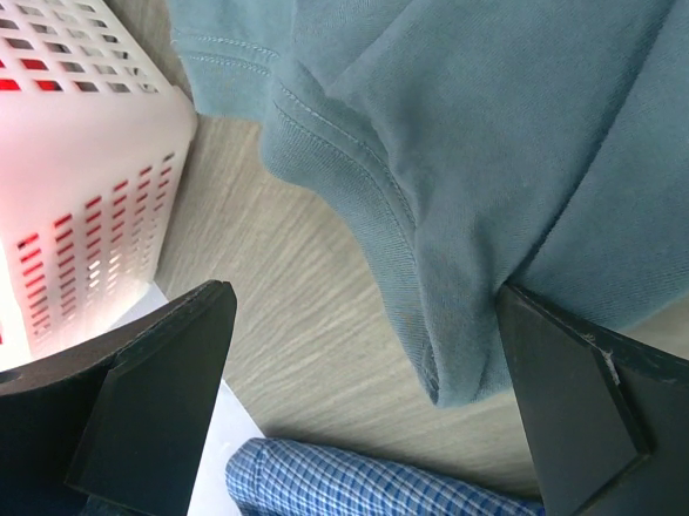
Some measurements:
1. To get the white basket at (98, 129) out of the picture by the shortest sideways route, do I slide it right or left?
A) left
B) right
A) left
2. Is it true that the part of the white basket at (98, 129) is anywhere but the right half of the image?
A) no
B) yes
B) yes
